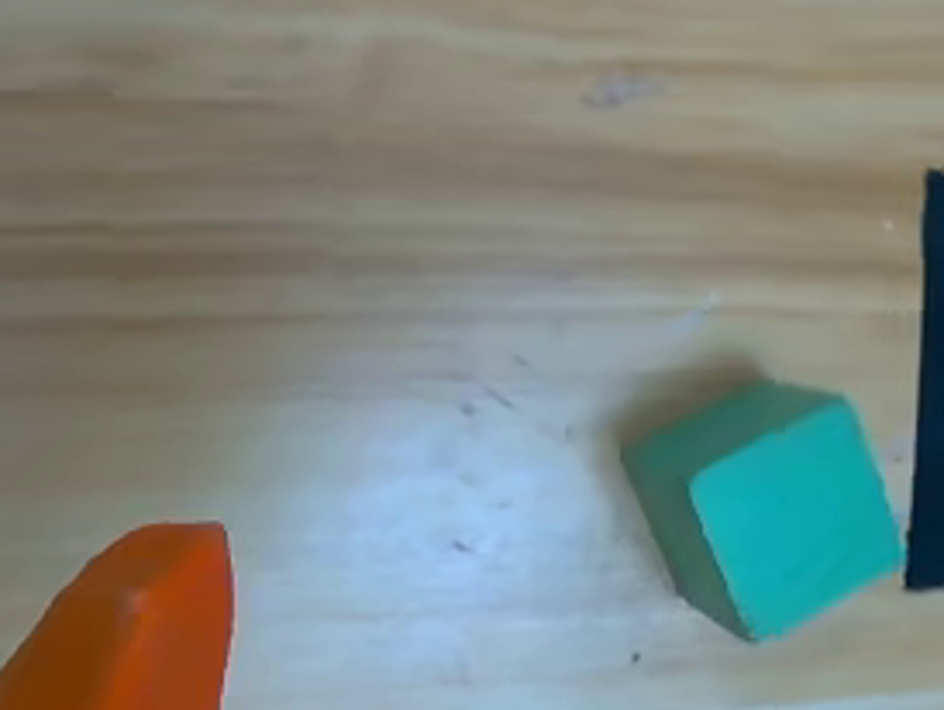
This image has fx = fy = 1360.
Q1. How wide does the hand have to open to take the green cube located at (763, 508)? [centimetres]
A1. About 5.1 centimetres.

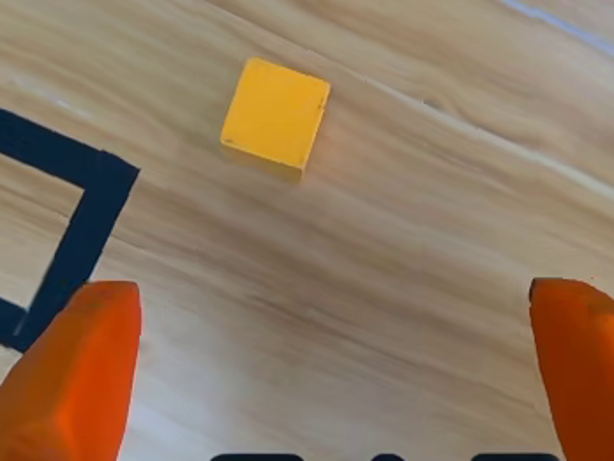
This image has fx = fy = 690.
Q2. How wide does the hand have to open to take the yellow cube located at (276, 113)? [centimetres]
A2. About 3.9 centimetres.

